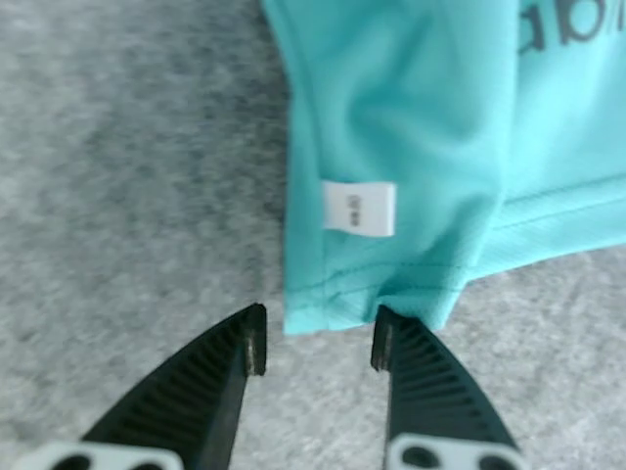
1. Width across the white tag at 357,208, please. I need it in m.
Looks like 0.014 meters.
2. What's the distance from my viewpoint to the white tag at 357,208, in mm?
Maybe 123 millimeters.
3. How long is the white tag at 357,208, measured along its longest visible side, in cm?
About 2.0 centimeters.
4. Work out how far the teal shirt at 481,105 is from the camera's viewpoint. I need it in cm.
That's 10.9 centimeters.
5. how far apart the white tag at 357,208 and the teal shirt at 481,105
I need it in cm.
Around 4.0 centimeters.
